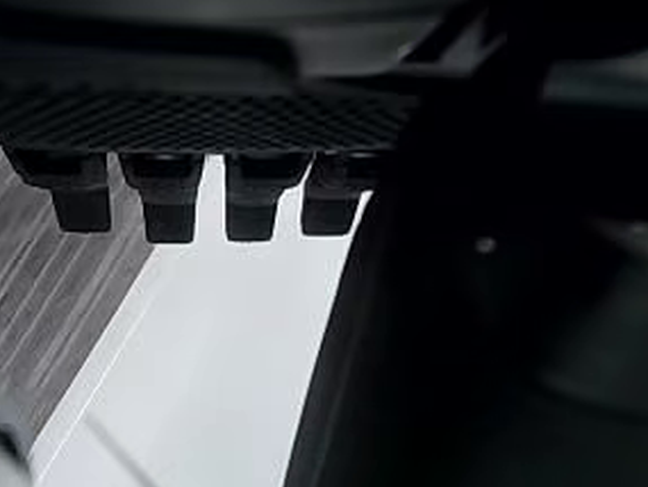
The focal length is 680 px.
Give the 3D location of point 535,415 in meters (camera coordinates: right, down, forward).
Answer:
(0.015, 0.013, 0.051)

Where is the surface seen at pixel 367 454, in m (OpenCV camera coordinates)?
(0.004, 0.018, 0.058)

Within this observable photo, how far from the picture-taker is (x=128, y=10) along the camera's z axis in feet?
0.166

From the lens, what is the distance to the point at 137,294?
1.891 feet

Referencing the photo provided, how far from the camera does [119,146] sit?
84 millimetres

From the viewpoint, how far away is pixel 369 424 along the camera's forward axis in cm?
5.8

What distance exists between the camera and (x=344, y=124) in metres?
0.071

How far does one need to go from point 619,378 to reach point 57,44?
0.158 feet

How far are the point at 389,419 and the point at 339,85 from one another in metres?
0.028

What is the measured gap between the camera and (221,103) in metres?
0.066

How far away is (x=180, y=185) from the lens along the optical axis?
4.50 inches

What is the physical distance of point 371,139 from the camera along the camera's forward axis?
7.6cm

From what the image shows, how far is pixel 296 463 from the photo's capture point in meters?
0.068

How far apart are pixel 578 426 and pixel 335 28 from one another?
0.112 ft

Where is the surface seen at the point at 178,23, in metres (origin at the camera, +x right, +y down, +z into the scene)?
(-0.011, -0.016, 0.052)
